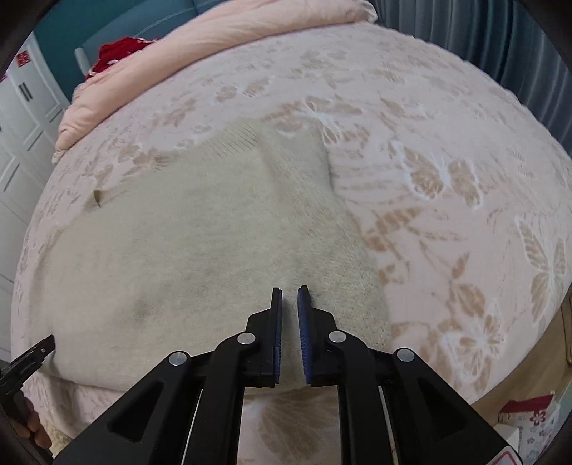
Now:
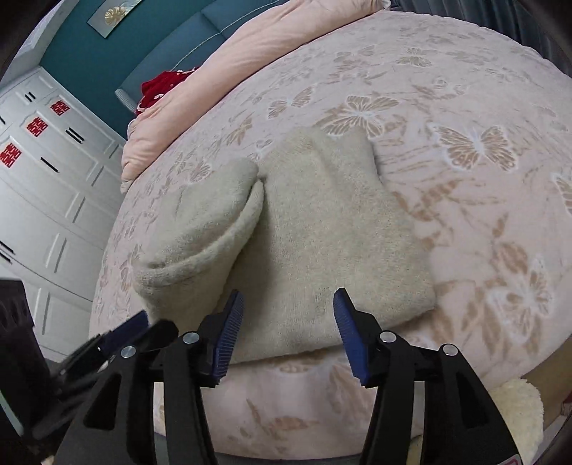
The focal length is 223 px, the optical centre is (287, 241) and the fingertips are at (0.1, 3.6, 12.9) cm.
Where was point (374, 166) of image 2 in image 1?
[328, 179]
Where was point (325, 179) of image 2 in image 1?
[266, 184]
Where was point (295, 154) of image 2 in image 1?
[234, 148]
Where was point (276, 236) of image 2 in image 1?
[197, 251]
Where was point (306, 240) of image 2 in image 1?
[235, 260]
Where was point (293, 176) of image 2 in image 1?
[228, 175]
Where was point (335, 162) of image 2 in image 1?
[284, 166]
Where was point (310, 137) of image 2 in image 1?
[256, 131]
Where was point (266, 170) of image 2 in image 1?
[197, 163]
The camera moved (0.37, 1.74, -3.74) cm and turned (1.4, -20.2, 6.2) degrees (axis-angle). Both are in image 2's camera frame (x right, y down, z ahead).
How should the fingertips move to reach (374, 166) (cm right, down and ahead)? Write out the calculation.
Match in image 1: (328, 179)
Lens distortion: too large to triangulate
Depth ≈ 19.2 cm
Right of the camera ≈ 8.3 cm
Down from the camera ≈ -7.1 cm
From the fingertips = (right, down, depth) − fingertips = (8.3, -7.1, 19.2) − (0.1, 3.6, 12.9) = (8.2, -10.7, 6.3) cm
If I closed now, would that point be between the fingertips? no
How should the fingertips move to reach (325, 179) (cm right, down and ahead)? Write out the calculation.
Match in image 1: (266, 184)
Lens distortion: too large to triangulate
Depth ≈ 20.2 cm
Right of the camera ≈ 3.6 cm
Down from the camera ≈ -5.8 cm
From the fingertips = (right, down, depth) − fingertips = (3.6, -5.8, 20.2) − (0.1, 3.6, 12.9) = (3.5, -9.4, 7.3) cm
If I closed now, would that point be between the fingertips? no
